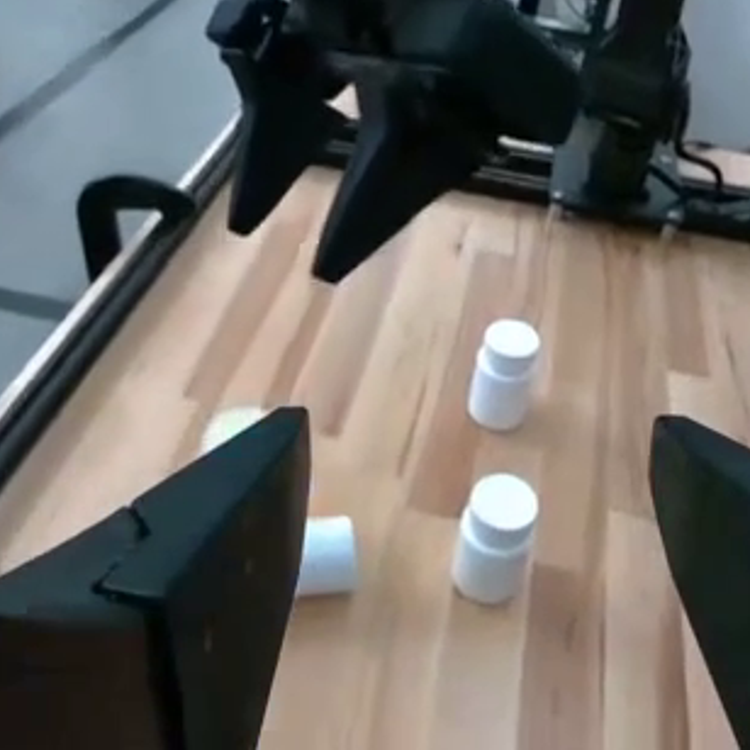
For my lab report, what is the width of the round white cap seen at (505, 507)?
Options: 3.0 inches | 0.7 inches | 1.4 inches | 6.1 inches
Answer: 1.4 inches
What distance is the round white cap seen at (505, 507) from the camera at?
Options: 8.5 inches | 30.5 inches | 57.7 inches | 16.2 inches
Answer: 16.2 inches
